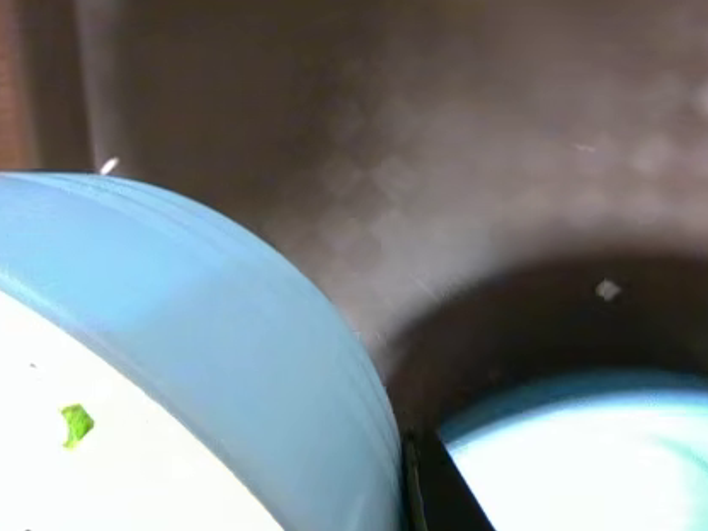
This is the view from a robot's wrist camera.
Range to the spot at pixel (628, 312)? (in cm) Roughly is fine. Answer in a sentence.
The camera sees the spot at pixel (628, 312) at a depth of 18 centimetres.
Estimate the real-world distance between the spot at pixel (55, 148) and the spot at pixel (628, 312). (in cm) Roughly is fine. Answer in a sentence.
The distance of the spot at pixel (55, 148) from the spot at pixel (628, 312) is about 20 centimetres.
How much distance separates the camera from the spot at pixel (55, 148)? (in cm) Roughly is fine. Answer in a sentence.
The camera sees the spot at pixel (55, 148) at a depth of 19 centimetres.
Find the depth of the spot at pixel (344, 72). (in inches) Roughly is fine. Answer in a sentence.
The depth of the spot at pixel (344, 72) is 7 inches.
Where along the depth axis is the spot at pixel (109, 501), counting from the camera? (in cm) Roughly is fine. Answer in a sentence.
The z-distance from the camera to the spot at pixel (109, 501) is 12 centimetres.
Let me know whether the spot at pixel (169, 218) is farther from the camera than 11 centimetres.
No.
